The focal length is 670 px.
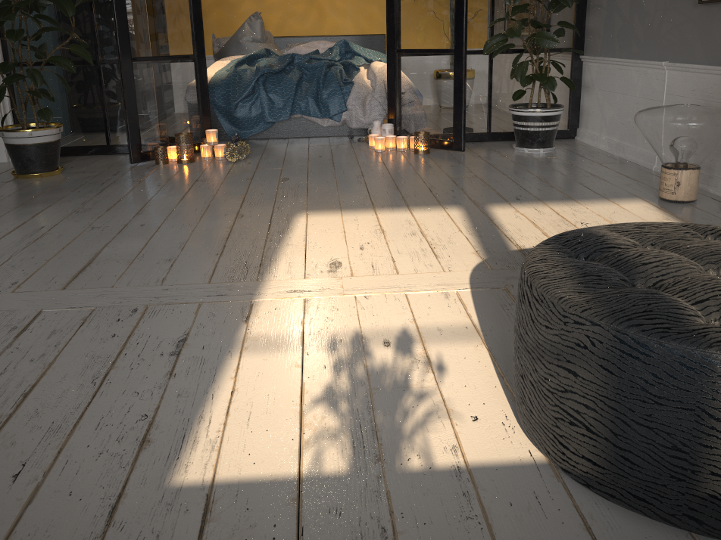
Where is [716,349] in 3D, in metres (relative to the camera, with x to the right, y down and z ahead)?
(0.51, 0.11, 0.98)

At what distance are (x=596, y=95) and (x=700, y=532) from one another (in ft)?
12.9

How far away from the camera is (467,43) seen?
4581 millimetres

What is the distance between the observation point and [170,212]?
10.2 ft

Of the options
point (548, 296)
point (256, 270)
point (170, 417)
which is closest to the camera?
point (548, 296)

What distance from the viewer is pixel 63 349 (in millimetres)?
1782

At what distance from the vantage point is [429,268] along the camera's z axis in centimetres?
231

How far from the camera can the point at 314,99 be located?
5.02 metres

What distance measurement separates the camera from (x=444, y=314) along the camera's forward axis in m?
1.94

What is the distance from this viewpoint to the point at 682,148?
114 inches

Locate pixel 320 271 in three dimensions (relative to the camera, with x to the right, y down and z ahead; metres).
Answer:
(-0.14, 0.01, 2.30)

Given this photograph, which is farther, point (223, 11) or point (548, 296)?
point (223, 11)

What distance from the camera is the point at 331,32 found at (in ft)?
22.9

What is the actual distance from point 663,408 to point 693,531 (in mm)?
210

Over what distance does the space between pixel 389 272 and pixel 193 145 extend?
2749 mm

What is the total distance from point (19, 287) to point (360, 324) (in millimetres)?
1177

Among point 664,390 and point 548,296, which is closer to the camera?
point 664,390

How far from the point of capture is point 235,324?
191cm

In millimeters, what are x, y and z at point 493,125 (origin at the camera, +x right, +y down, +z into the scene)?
(964, -1045, 4789)

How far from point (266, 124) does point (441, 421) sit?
13.2ft

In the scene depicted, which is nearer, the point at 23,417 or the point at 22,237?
the point at 23,417

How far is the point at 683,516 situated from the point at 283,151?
154 inches

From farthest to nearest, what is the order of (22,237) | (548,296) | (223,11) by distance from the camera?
(223,11) → (22,237) → (548,296)
